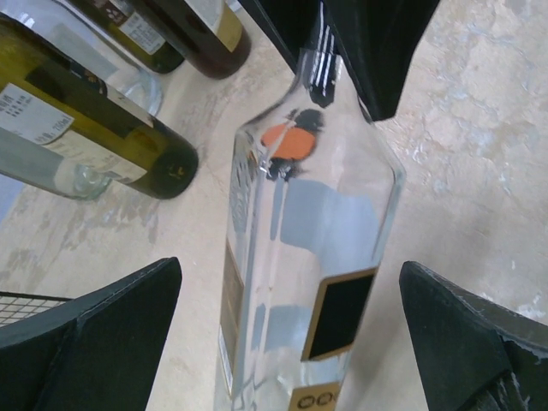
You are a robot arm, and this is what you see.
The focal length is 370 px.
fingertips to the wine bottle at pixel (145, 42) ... 41.4 centimetres
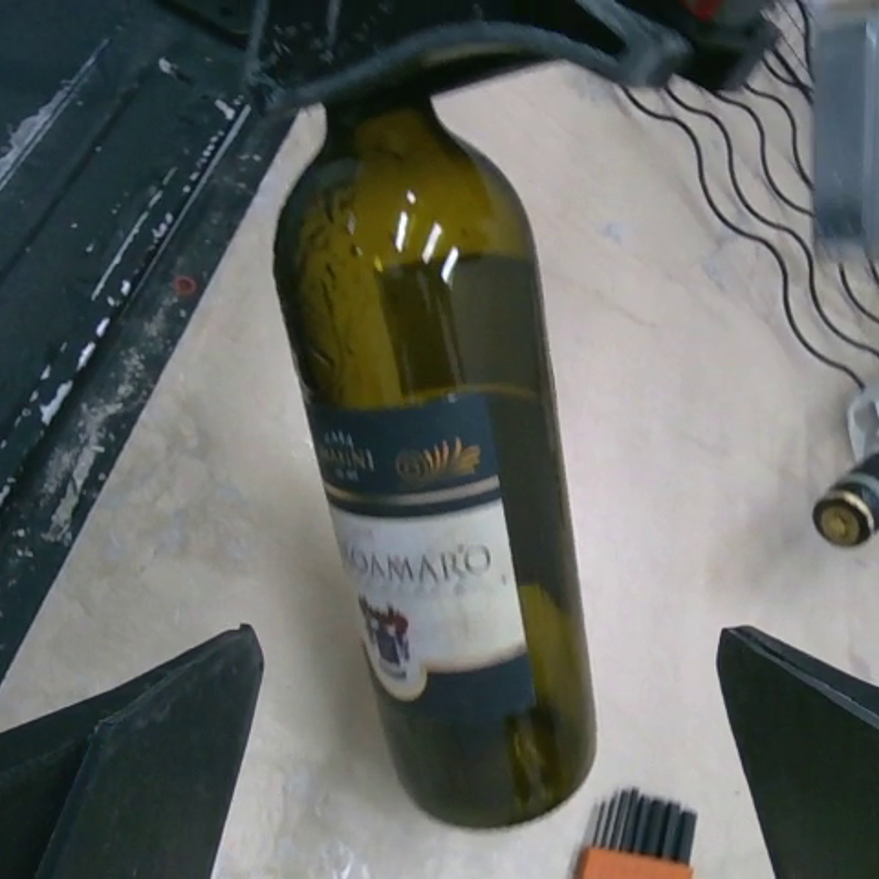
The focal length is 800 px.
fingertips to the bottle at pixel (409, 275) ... 9.6 centimetres
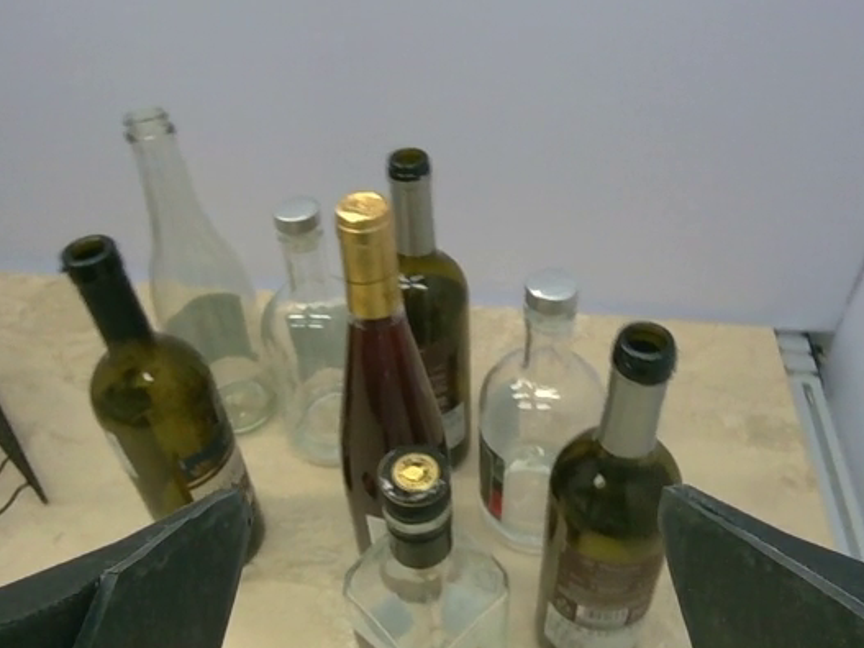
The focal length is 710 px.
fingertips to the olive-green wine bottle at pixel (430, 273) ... 36.0 centimetres
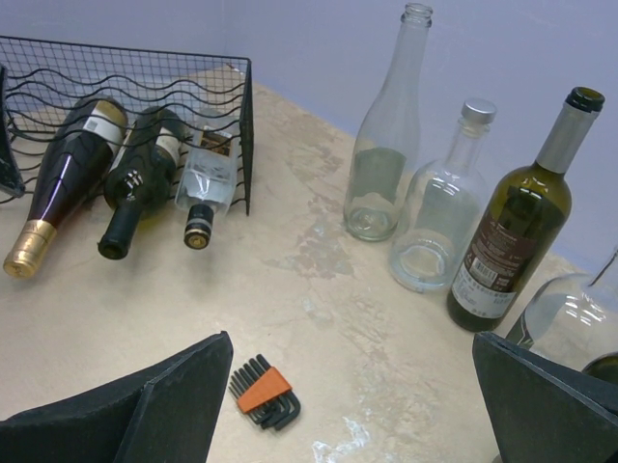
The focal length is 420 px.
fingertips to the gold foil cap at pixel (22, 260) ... 44.8 centimetres
